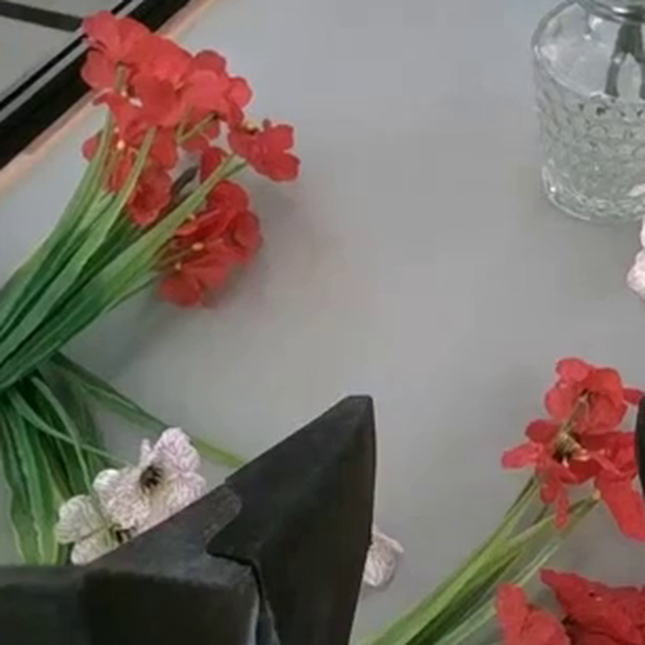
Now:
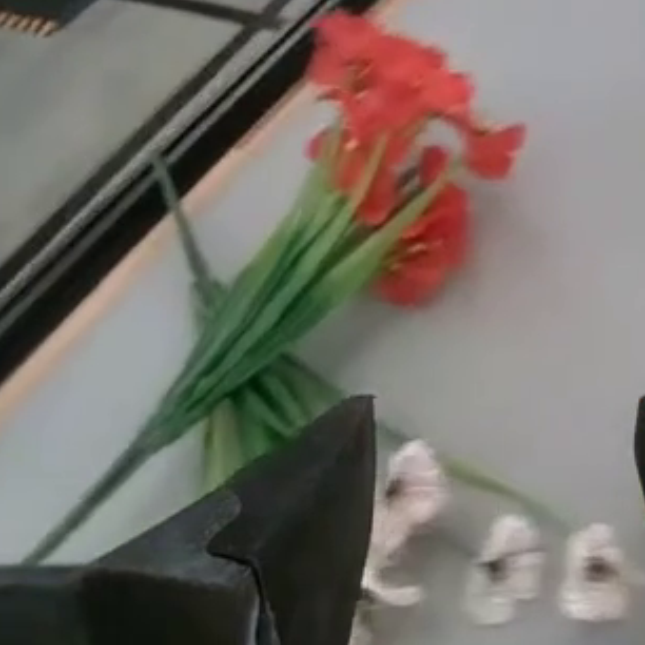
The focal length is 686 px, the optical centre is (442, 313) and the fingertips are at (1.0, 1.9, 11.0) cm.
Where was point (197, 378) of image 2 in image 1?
out of view
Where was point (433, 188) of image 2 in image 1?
[206, 186]
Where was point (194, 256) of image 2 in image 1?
out of view
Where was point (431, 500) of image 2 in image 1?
[188, 486]
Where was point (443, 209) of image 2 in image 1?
[221, 208]
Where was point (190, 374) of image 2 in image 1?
out of view
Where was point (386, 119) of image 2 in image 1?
[153, 117]
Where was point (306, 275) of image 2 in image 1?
[73, 274]
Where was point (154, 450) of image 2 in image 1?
out of view
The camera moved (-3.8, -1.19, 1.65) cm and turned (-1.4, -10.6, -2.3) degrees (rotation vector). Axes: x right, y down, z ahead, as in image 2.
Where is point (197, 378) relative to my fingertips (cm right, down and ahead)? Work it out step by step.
In image 1: out of view, so can't triangulate
Estimated depth ≈ 27.0 cm
Right of the camera = (x - centre x) × depth / focal length = (197 - 442) × 27.0 / 686 = -9.6 cm
Down from the camera = (y - centre y) × depth / focal length = (378 - 313) × 27.0 / 686 = 2.6 cm
From the fingertips = (right, down, depth) - fingertips = (-9.6, 2.6, 27.0) - (1.0, 1.9, 11.0) = (-10.6, 0.7, 16.0) cm
Between the fingers? no
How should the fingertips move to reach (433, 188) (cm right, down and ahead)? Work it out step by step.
In image 1: (206, 186)
Lens distortion: small
With the camera's turn undone = (206, 186) rotated by (1.4, 10.6, 2.3) degrees = (345, 168)
Parallax in x = 345 - 433 = -88 px
Pixels from centre = 345 - 442 = -97 px
Depth = (focal length × move right - pixels from centre × move ahead) / parallax = (686 × (-3.8) - (-97) × 1.65) / (-88) = (-2606.8 - (-160.05)) / (-88) = -2446.75 / (-88) = 27.8 cm
Right of the camera = (x - centre x) × depth / focal length = (433 - 442) × 27.8 / 686 = -0.4 cm
Down from the camera = (y - centre y) × depth / focal length = (188 - 313) × 27.8 / 686 = -5.1 cm
From the fingertips = (right, down, depth) - fingertips = (-0.4, -5.1, 27.8) - (1.0, 1.9, 11.0) = (-1.4, -7.0, 16.8) cm
Between the fingers? no
